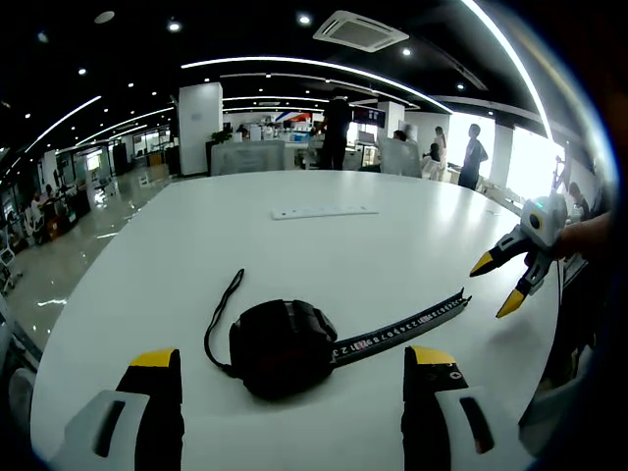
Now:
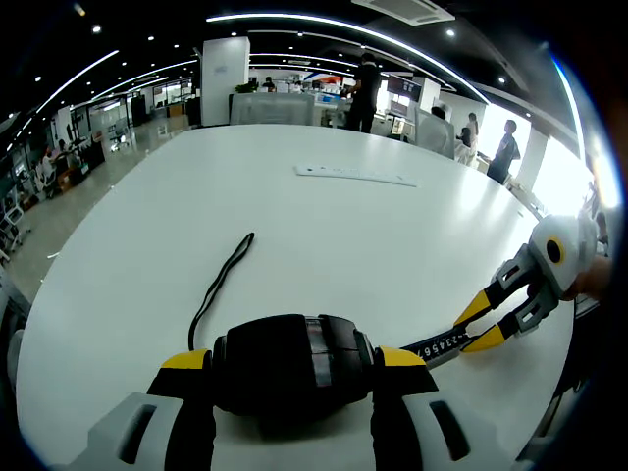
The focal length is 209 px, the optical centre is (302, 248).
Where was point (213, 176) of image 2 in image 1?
[204, 225]
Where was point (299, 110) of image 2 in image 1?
[273, 155]
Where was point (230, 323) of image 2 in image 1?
hidden
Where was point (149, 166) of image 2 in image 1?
[145, 217]
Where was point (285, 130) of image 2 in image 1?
[261, 178]
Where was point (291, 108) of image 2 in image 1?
[265, 153]
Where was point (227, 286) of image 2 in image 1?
[228, 307]
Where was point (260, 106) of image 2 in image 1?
[236, 153]
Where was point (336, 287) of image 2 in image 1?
[311, 300]
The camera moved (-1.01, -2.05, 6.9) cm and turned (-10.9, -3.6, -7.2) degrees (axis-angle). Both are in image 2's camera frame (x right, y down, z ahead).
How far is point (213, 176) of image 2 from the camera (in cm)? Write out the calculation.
In image 1: (204, 225)
Lens distortion: too large to triangulate
Depth: about 36.1 cm
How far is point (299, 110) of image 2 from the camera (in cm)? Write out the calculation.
In image 1: (273, 155)
Lens distortion: too large to triangulate
Depth: about 100.1 cm
